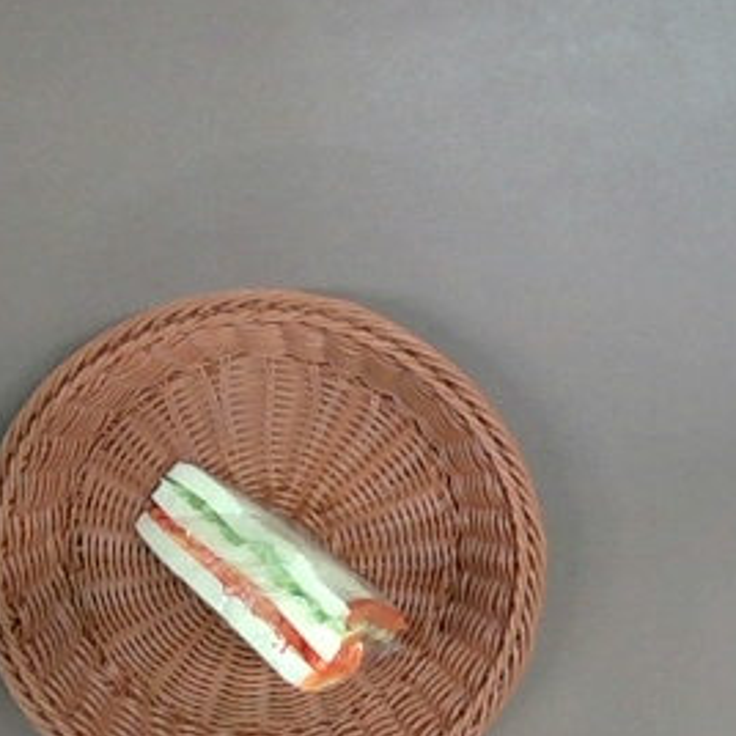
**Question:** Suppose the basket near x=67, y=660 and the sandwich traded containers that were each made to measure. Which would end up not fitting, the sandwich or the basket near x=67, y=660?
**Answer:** the basket

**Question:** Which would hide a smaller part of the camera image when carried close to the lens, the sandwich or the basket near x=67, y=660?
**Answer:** the sandwich

